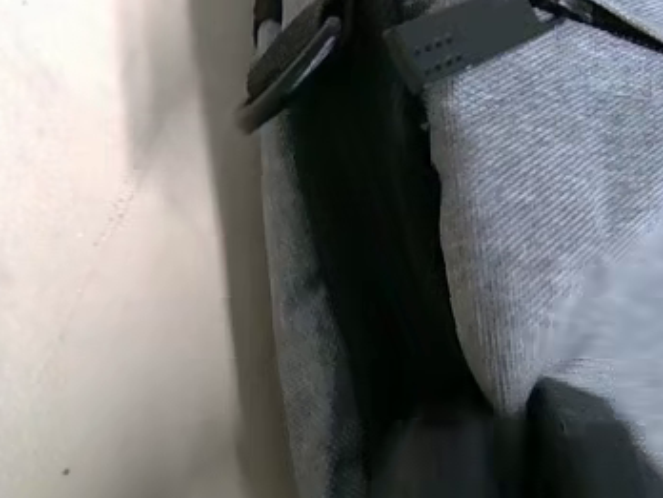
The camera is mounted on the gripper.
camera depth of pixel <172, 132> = 5.2 inches
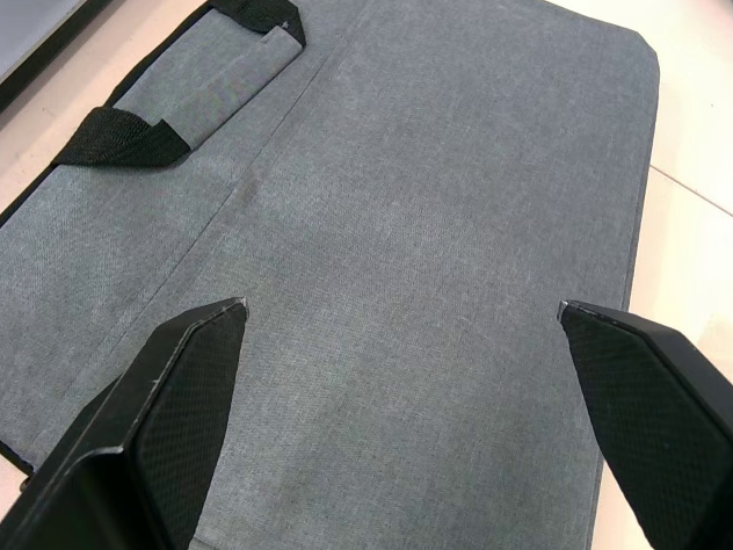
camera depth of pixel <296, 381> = 7.0 inches
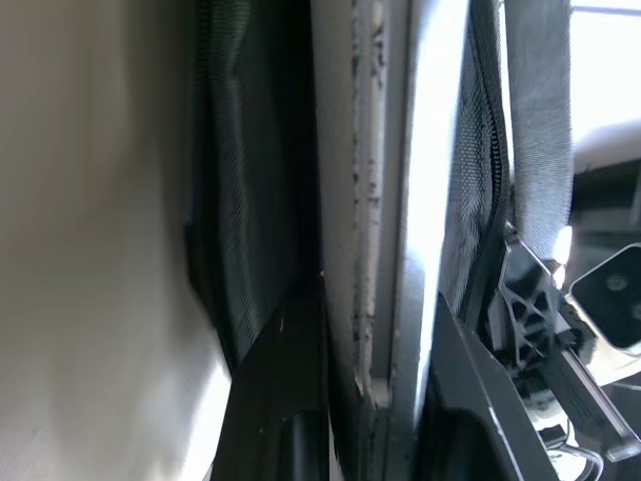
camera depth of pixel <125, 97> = 2.9 inches
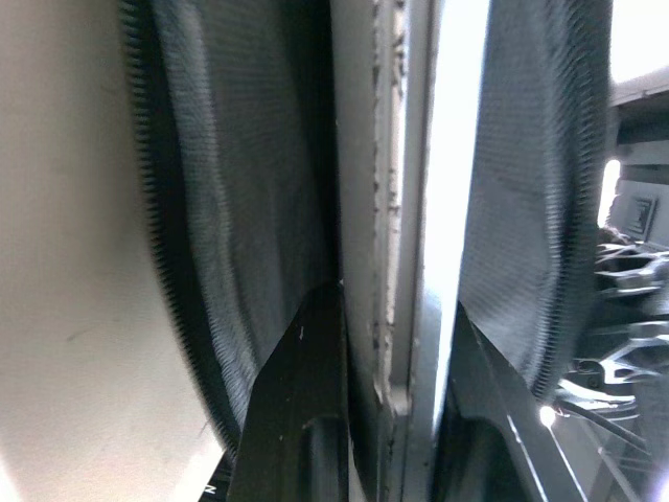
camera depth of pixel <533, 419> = 2.3 inches
